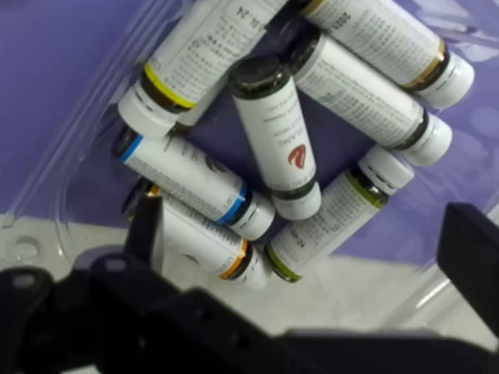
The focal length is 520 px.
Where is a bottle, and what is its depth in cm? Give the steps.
Location: (363, 187)
Endpoints: (274, 271), (396, 158)
Size in the image = √((396 − 274)² + (271 − 158)²) = 166 px
True size ≈ 7.9 cm
Distance from the camera = focal length × true size / size in the image = 520 × 7.9 / 166 = 24.7 cm
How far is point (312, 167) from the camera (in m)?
0.217
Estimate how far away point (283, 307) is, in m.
0.289
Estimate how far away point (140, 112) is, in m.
0.192
